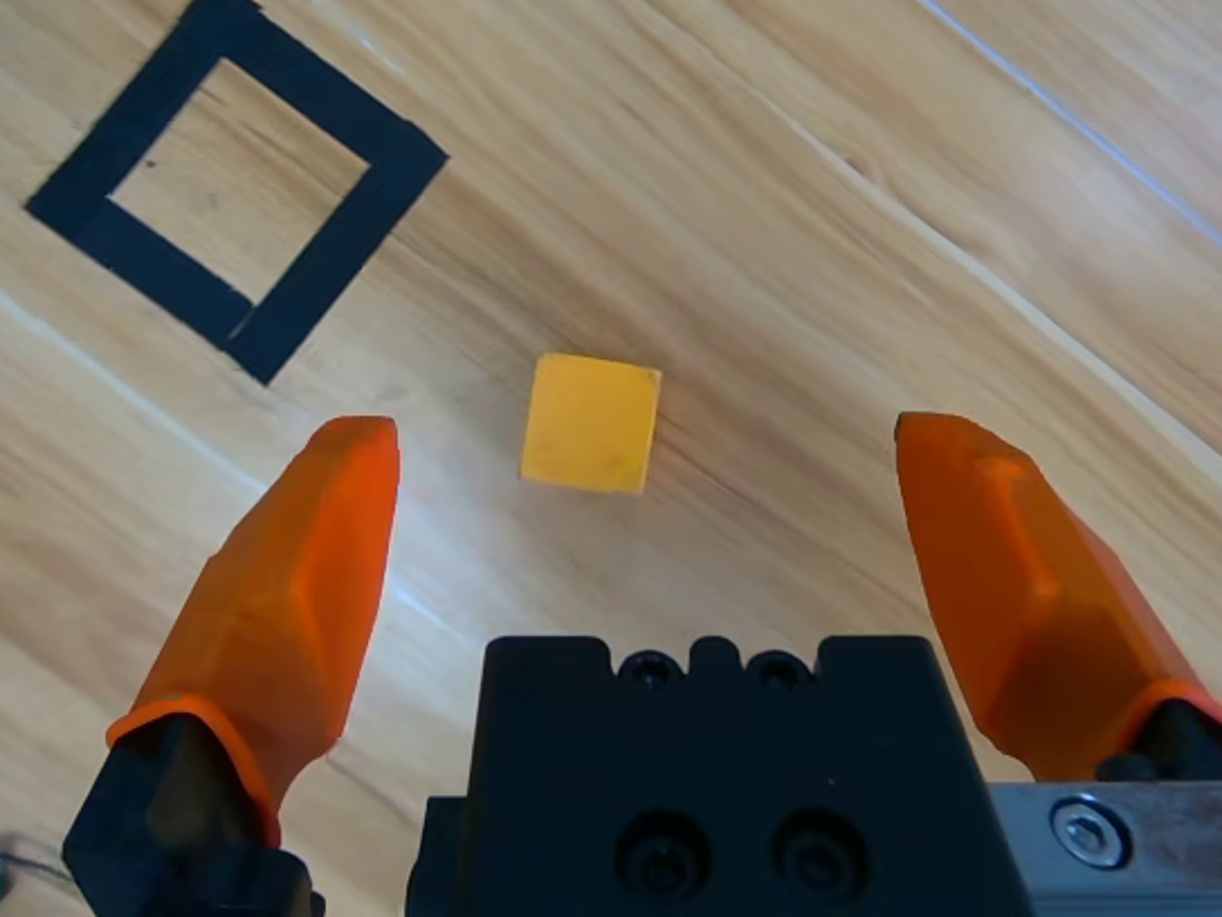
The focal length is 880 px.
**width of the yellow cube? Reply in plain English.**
Close to 4.0 cm.

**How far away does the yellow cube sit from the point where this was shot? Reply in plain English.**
It's 28.9 cm away.

